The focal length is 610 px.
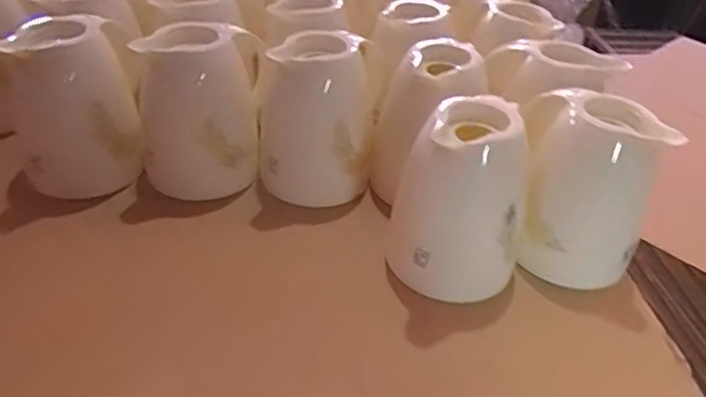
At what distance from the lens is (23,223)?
0.641m

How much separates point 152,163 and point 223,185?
0.091m

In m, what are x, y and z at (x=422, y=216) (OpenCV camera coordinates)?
(0.069, 0.018, 0.610)

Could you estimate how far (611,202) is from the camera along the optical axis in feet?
2.089

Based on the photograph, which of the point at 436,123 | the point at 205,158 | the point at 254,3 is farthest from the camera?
the point at 254,3

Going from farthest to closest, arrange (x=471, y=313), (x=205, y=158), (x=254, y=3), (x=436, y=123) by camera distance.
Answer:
(x=254, y=3), (x=205, y=158), (x=471, y=313), (x=436, y=123)

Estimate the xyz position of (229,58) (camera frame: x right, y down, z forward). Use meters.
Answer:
(-0.137, -0.155, 0.677)

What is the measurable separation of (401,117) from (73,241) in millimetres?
392

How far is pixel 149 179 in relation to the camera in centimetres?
70.1

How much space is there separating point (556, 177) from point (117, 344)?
0.546m

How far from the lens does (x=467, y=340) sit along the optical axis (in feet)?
1.988

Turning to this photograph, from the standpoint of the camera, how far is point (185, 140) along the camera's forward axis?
68.7cm

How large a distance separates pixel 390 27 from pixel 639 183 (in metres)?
0.341

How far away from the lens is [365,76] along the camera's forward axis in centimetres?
75.8

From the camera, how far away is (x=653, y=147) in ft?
1.994

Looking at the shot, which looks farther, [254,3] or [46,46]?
[254,3]

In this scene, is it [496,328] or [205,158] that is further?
[205,158]

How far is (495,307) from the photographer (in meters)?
0.639

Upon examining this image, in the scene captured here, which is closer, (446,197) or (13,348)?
(446,197)

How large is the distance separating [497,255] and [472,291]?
0.046 m

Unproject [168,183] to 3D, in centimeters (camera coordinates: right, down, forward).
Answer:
(-21.5, -1.8, 71.2)

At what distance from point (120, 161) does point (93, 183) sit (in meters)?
0.036

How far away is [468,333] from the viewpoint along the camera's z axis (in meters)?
0.612
